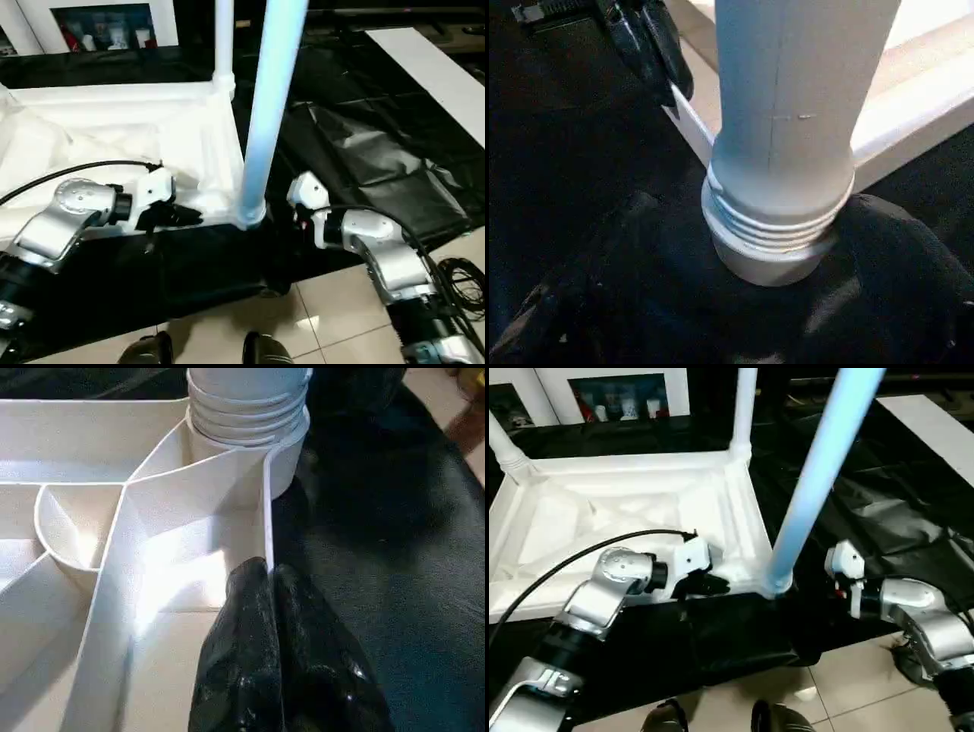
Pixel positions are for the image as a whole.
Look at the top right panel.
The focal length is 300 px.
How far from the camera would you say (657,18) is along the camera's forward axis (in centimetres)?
15.1

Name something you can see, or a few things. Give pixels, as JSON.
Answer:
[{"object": "corner socket", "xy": [771, 251]}]
